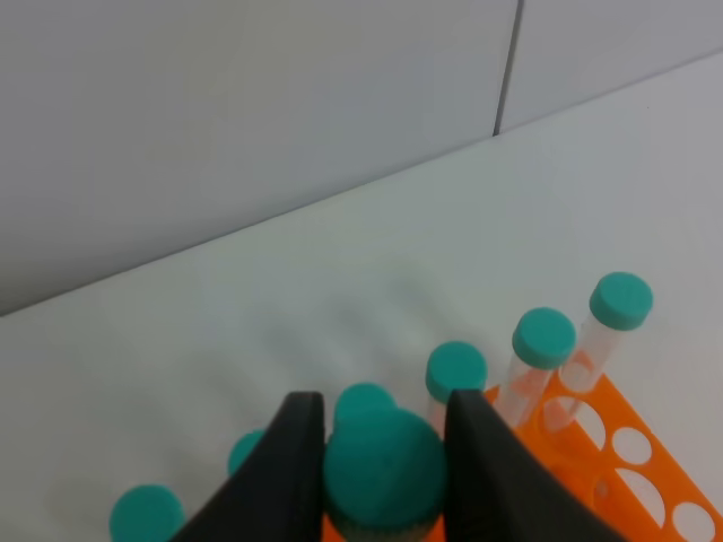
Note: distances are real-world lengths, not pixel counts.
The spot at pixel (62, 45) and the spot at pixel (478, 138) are 12 inches apart.
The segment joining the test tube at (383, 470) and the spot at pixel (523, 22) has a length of 16 inches.
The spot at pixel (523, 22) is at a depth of 18 inches.
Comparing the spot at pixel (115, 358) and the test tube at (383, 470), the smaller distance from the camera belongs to the test tube at (383, 470).
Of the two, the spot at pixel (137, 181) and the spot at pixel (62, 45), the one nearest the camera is the spot at pixel (62, 45).
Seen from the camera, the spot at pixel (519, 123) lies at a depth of 21 inches.
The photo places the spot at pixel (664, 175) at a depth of 19 inches.
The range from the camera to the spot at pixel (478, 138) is 20 inches.
